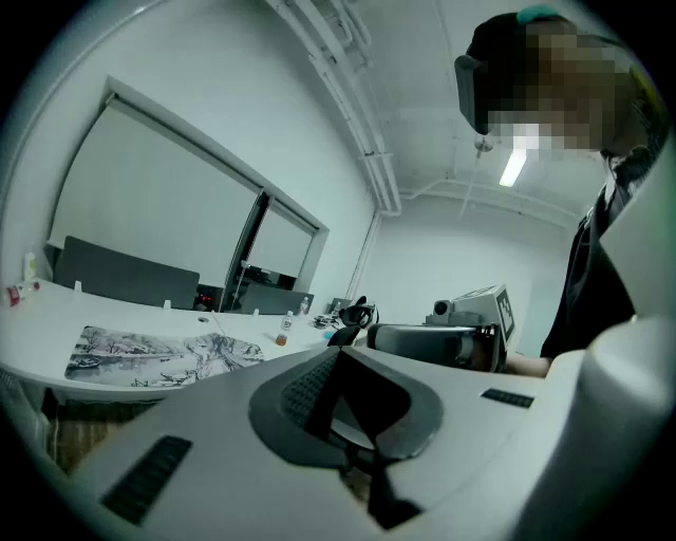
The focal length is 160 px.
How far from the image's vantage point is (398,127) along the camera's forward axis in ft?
5.653

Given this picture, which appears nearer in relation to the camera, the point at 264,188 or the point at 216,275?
the point at 216,275

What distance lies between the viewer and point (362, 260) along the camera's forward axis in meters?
2.739

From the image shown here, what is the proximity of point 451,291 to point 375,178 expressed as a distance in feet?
6.786

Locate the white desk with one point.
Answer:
[63, 316]

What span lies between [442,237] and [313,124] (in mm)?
2485

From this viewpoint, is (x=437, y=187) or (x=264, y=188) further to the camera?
(x=437, y=187)

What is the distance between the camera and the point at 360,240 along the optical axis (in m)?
2.578

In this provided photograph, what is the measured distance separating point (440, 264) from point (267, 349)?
2.633m

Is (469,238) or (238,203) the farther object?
(469,238)

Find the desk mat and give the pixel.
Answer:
(158, 355)

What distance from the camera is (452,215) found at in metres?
2.402

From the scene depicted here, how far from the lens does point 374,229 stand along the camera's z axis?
9.182 feet

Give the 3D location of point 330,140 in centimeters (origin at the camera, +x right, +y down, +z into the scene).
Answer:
(-8.4, -138.2, 140.2)

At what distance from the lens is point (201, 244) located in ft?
2.879

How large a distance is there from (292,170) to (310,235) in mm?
786

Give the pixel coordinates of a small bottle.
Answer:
[282,330]

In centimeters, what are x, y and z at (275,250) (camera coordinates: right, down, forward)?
(-61.1, -19.8, 148.6)

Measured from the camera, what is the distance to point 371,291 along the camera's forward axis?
275.9 centimetres

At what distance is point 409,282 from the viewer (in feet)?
8.225
